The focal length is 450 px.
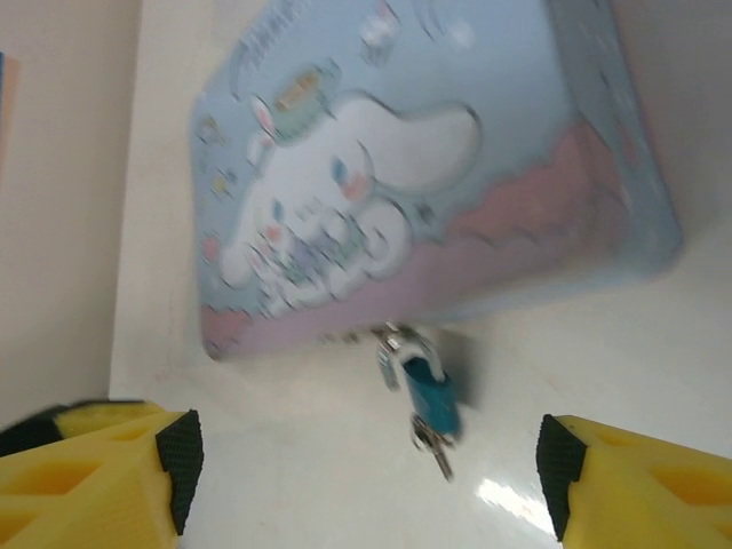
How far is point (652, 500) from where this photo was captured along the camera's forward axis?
0.197ft

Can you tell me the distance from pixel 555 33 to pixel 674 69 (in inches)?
3.05

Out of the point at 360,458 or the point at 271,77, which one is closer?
the point at 271,77

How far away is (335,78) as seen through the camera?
0.137 metres

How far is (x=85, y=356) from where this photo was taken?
0.634 metres

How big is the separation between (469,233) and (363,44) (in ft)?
0.224

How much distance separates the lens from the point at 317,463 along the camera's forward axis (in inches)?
10.12

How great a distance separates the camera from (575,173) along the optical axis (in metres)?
0.083

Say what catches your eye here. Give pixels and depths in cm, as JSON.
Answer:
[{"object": "padlock", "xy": [431, 395], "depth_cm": 17.1}]

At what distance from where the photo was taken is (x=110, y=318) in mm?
649

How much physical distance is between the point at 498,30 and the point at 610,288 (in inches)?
3.62

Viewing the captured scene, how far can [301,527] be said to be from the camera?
26.5cm

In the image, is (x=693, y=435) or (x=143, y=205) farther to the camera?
(x=143, y=205)

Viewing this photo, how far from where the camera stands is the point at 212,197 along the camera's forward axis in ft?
0.650

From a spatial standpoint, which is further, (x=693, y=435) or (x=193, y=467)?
(x=693, y=435)

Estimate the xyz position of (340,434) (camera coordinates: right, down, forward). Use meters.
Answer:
(-0.013, 0.086, 0.243)

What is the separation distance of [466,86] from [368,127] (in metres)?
0.032

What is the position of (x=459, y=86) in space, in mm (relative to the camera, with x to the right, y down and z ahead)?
(22, -43, 103)
